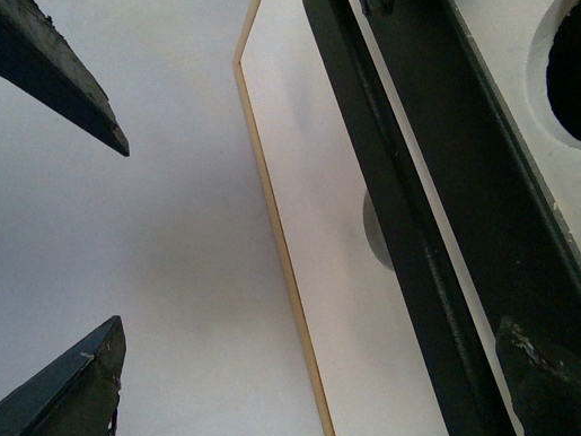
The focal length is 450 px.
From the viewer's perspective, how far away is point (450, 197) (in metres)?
0.119

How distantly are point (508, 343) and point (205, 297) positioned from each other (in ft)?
0.579

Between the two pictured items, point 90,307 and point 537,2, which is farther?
point 90,307

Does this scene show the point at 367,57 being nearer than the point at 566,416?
No

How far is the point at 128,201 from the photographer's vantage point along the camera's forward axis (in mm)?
254

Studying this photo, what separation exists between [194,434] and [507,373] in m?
0.168

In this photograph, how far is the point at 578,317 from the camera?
0.325ft

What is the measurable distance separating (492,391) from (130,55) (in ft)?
0.949

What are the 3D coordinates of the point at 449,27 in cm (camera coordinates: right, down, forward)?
(4.3, -5.2, 12.5)

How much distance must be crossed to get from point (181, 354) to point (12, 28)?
0.597ft

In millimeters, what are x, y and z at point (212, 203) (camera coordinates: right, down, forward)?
(-47, -9, 272)

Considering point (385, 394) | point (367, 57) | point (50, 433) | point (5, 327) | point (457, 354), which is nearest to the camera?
point (50, 433)

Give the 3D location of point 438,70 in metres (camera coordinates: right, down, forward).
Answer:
(0.040, -0.040, 0.126)

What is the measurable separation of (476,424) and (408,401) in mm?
80

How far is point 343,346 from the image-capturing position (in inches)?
8.24

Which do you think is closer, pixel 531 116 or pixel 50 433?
pixel 50 433

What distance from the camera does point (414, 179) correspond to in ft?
0.362

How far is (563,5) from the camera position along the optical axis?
0.351 feet

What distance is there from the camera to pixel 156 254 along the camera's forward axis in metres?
0.247

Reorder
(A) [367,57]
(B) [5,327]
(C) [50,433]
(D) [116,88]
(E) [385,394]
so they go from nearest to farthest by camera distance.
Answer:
1. (C) [50,433]
2. (A) [367,57]
3. (E) [385,394]
4. (B) [5,327]
5. (D) [116,88]

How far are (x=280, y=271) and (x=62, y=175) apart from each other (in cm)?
13.7

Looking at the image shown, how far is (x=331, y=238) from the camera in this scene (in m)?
0.209

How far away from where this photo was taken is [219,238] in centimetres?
26.4
